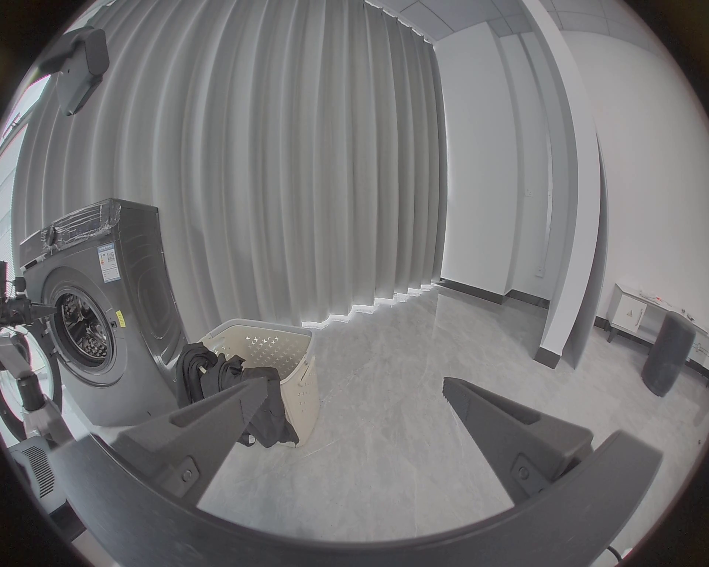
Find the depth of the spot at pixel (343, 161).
Its depth is about 1.06 m.
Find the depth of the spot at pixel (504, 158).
Its depth is about 1.20 m.
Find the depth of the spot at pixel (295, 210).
Its depth is about 1.03 m.
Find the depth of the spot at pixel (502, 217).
Its depth is about 1.39 m.
